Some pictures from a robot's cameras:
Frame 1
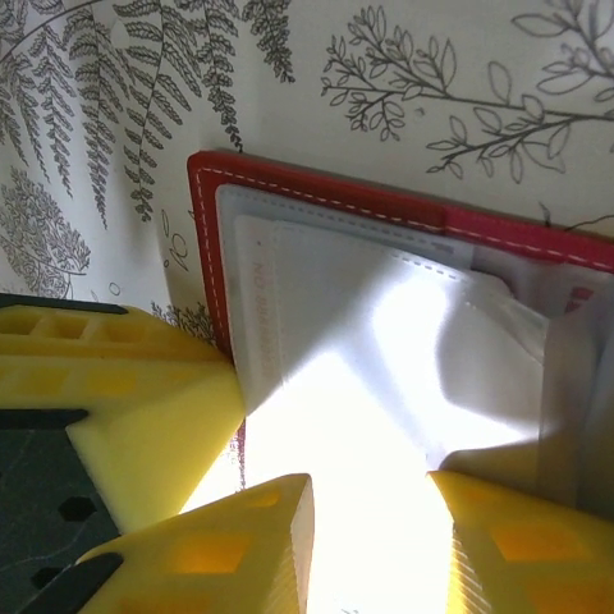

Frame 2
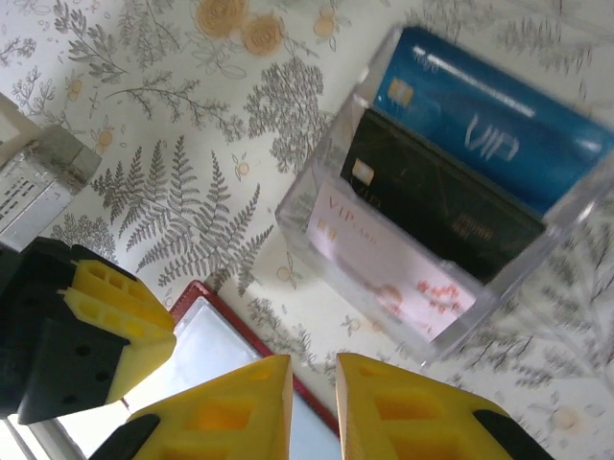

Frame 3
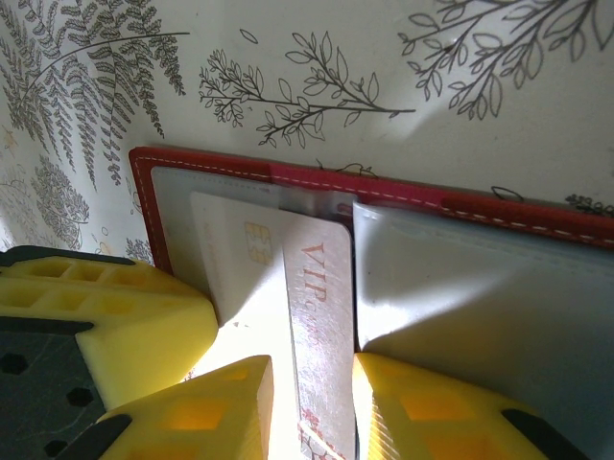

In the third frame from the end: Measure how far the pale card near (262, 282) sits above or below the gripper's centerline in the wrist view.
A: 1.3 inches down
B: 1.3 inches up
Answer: B
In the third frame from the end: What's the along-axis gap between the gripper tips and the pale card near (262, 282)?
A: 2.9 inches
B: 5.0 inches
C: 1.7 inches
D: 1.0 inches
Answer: D
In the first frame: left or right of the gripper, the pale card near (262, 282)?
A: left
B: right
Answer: A
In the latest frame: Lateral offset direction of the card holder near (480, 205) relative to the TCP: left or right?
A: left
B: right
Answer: B
